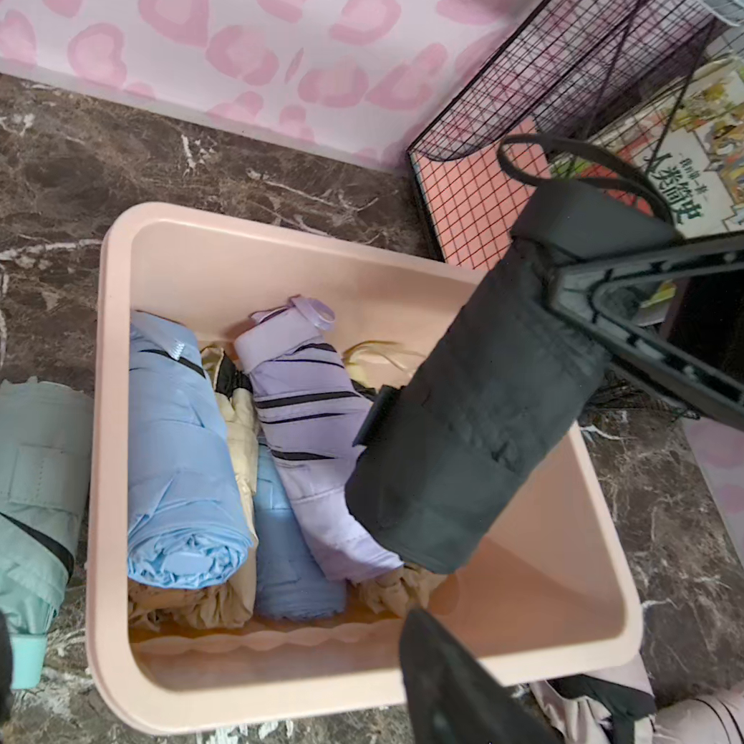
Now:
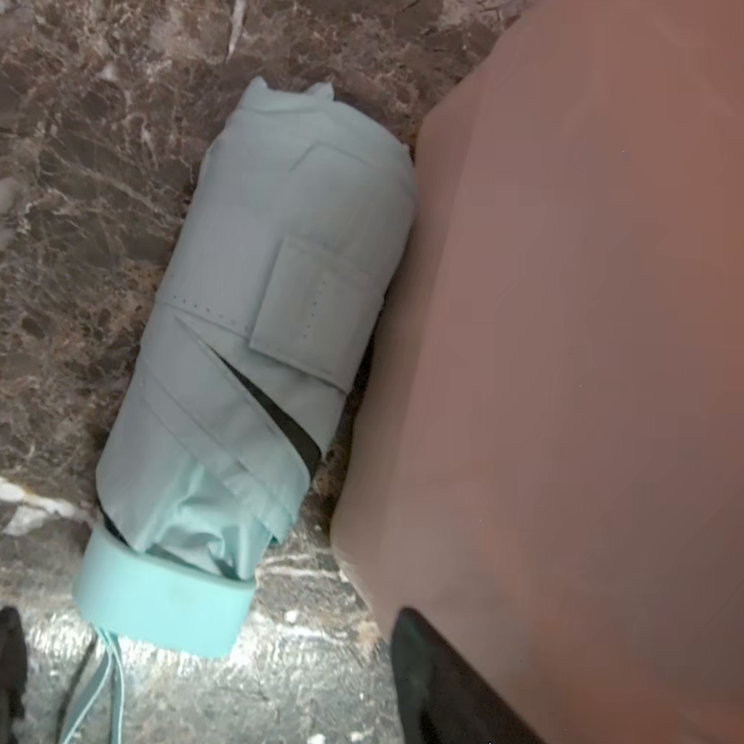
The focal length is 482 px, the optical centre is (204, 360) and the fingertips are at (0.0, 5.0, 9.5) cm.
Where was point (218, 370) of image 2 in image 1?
out of view
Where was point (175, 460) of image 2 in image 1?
out of view
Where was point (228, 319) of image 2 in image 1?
[0, 492]
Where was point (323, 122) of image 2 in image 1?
[33, 392]
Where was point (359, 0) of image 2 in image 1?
[66, 325]
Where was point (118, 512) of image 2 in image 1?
out of view
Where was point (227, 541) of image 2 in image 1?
[21, 614]
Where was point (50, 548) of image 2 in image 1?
out of view
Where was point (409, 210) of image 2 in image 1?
[91, 417]
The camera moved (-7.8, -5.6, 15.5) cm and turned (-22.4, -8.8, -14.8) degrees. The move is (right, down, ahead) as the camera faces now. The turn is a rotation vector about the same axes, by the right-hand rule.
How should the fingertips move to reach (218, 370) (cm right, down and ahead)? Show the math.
Same point in image 1: out of view, so can't triangulate
Depth ~ 13.0 cm
Right of the camera = (x - centre x) * depth / focal length = (218 - 204) * 13.0 / 482 = 0.4 cm
Down from the camera = (y - centre y) * depth / focal length = (370 - 360) * 13.0 / 482 = 0.3 cm
Offset = (right, down, depth) - fingertips = (0.4, 0.3, 13.0) - (0.0, 5.0, 9.5) = (0.4, -4.7, 3.5) cm
Between the fingers? no
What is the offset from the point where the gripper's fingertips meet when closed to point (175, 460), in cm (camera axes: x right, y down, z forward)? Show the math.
Same point in image 1: out of view, so can't triangulate
Depth ~ 13.2 cm
Right of the camera = (x - centre x) * depth / focal length = (175 - 204) * 13.2 / 482 = -0.8 cm
Down from the camera = (y - centre y) * depth / focal length = (460 - 360) * 13.2 / 482 = 2.7 cm
Offset = (right, down, depth) - fingertips = (-0.8, 2.7, 13.2) - (0.0, 5.0, 9.5) = (-0.8, -2.3, 3.7) cm
Between the fingers? no
